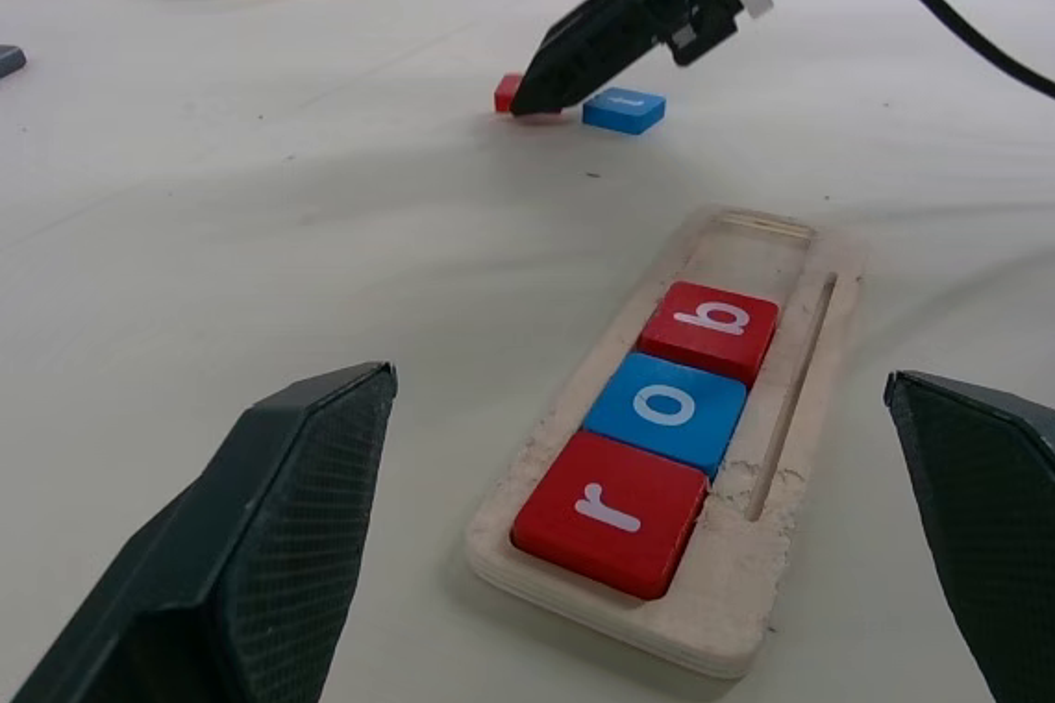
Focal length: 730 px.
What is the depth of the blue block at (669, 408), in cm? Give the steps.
Real size ≈ 3.0 cm
Opposite edges: (608, 385), (732, 432)
Size in pixels = √((732 - 608)² + (432 - 385)²) = 133 px
Depth = focal length · real size / size in pixels = 730 · 3.0 / 133 = 16.5 cm
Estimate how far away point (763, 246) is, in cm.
23.6
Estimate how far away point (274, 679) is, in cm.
6.4
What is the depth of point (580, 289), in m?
0.224
